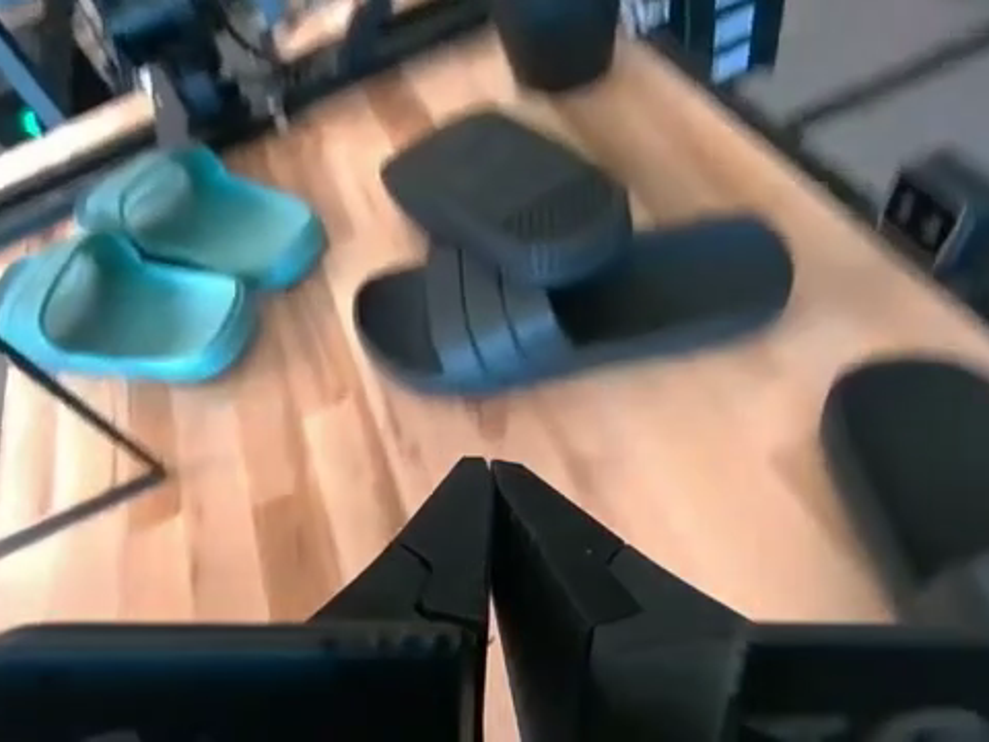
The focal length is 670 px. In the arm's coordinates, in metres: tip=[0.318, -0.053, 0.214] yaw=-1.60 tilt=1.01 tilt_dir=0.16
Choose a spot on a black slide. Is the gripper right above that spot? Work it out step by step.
Black slide: at (466, 332)
Where the gripper would land: (616, 721)
Gap right in the picture ~ -0.049 m
Gap up in the picture ~ 0.190 m
Picture right, in the arm's axes = (cos(yaw), sin(yaw)) = (cos(-1.60), sin(-1.60)) = (-0.029, -1.000)
Picture up, in the arm's axes = (-sin(yaw), cos(yaw)) = (1.000, -0.029)
Move = gap right * picture right + gap up * picture up = -0.049 * (-0.029, -1.000) + 0.190 * (1.000, -0.029) = (0.191, 0.043) m
New position = tip + move = (0.318, -0.053) + (0.191, 0.043) = (0.509, -0.010) m
Length of the move = sqrt(0.191**2 + 0.043**2) = 0.196 m
Lined up (within 0.02 m)? 0.196 >= 0.02, so no
